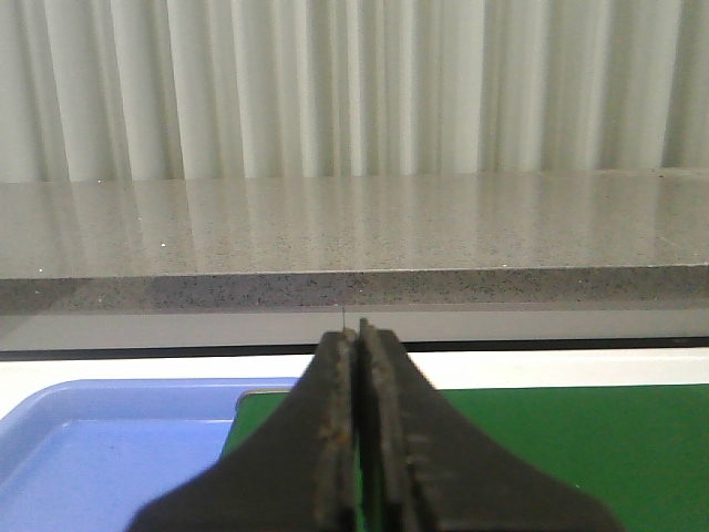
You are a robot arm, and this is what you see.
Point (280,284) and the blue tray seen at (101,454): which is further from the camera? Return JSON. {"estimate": "point (280,284)"}
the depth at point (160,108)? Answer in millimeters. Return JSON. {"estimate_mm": 1120}
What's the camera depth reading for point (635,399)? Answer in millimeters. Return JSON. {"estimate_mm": 378}
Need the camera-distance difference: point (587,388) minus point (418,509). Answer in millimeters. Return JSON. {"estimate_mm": 324}
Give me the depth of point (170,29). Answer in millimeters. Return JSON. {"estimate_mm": 1065}
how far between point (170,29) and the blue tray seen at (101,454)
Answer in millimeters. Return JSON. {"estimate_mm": 867}
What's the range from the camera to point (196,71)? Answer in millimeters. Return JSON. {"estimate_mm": 1078}
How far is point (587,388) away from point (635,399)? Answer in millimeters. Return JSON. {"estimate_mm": 30}
